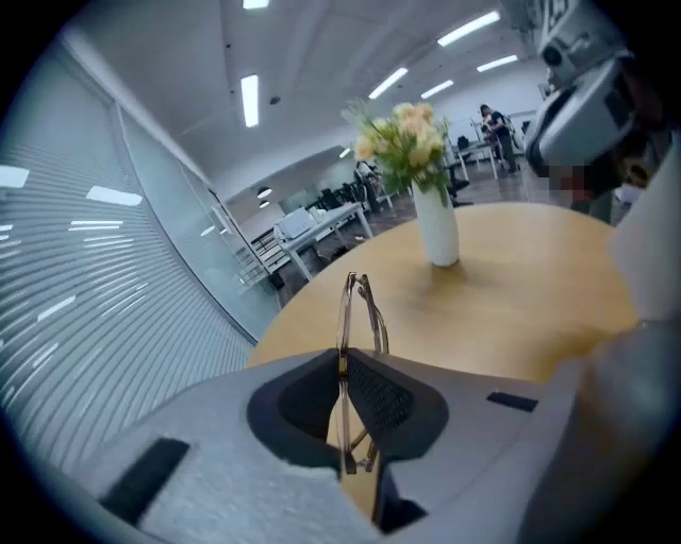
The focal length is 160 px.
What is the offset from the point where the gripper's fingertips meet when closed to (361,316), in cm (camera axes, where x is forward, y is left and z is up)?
(22.7, -3.6, -4.5)

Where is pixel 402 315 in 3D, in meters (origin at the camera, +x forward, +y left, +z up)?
(0.285, -0.116, -0.084)

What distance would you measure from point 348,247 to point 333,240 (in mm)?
999

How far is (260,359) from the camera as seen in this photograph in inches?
14.13

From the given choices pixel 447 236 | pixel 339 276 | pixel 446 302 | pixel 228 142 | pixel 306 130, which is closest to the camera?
pixel 446 302

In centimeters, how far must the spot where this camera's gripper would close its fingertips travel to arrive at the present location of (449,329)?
19.5

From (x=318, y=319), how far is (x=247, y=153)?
4451 mm

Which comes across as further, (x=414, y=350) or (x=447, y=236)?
(x=447, y=236)

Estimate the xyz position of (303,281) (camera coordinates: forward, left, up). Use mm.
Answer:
(2824, 662, -183)

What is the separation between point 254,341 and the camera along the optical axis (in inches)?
35.33

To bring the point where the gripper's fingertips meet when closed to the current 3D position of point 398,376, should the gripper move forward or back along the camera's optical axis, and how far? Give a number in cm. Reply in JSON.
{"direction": "back", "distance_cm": 4.4}

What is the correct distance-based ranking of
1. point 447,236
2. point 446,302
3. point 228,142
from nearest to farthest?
point 446,302 → point 447,236 → point 228,142

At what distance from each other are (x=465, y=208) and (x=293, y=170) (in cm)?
496.6

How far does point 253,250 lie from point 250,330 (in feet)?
10.609

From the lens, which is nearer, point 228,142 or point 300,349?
point 300,349

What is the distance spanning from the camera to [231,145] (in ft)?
8.894

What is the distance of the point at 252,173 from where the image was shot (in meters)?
3.238

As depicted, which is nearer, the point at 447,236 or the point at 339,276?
the point at 447,236

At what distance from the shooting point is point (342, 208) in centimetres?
201.8

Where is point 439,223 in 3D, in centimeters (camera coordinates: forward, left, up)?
(27.9, -19.4, 9.3)

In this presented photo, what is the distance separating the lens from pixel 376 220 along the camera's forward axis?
12.208 ft

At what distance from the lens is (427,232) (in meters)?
0.309

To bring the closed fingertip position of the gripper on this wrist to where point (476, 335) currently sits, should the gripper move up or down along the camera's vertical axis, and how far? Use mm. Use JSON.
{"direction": "down", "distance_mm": 40}

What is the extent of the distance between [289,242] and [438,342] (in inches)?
68.82

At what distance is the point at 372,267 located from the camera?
477 millimetres

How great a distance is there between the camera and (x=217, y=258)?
113.0 centimetres

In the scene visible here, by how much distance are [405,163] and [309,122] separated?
4877 mm
